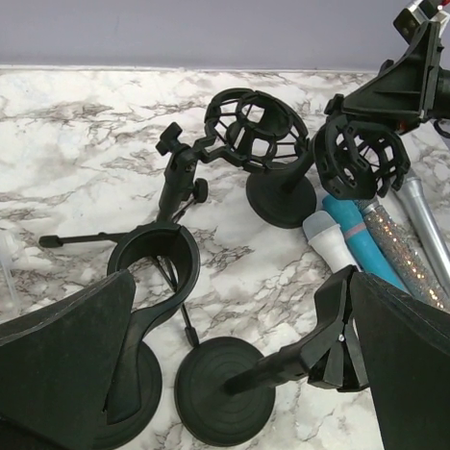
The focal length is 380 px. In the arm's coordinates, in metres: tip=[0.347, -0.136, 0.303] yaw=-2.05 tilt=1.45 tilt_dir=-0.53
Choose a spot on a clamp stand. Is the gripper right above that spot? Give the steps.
Clamp stand: at (226, 382)
Going straight down, the gripper lands at: (146, 394)
Gap right in the picture ≈ 0.078 m
Gap up in the picture ≈ 0.016 m
Picture right, in the arm's axes = (cos(yaw), sin(yaw)) = (cos(-2.05), sin(-2.05)) = (-0.461, -0.887)
Picture up, in the arm's axes = (-sin(yaw), cos(yaw)) = (0.887, -0.461)
Move = gap right × picture right + gap up × picture up = 0.078 × (-0.461, -0.887) + 0.016 × (0.887, -0.461) = (-0.022, -0.077) m
New position = tip + move = (0.347, -0.136) + (-0.022, -0.077) = (0.325, -0.213) m
Length of the move = √((-0.022)² + (-0.077)²) = 0.080 m
Lined up (within 0.02 m)? 0.080 ≥ 0.02, so no
